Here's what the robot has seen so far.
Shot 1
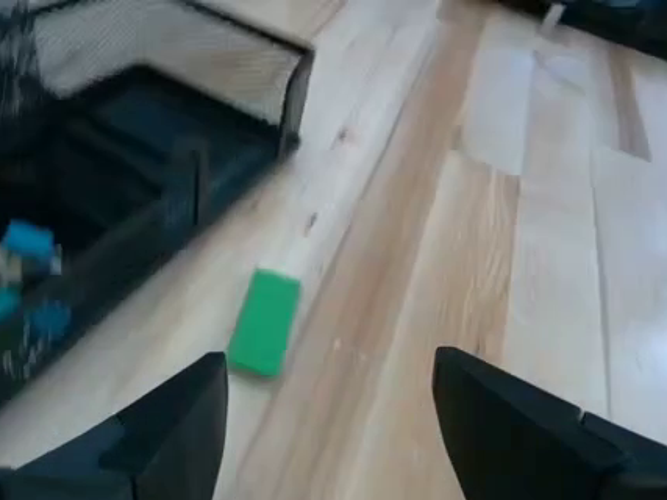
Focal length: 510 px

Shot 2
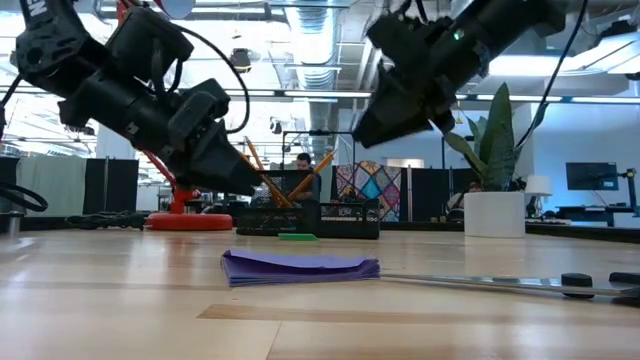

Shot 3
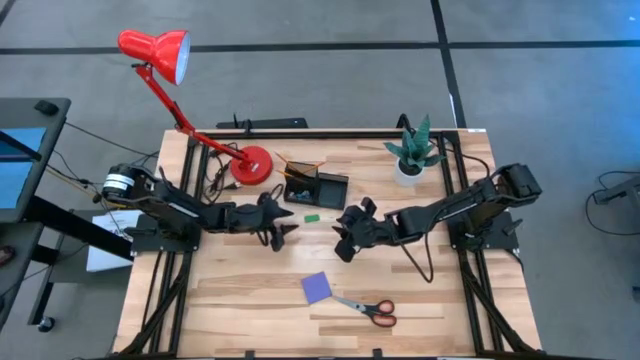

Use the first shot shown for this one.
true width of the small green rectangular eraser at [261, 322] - 1.9 centimetres.
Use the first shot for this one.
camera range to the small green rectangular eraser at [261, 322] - 18.6 centimetres.
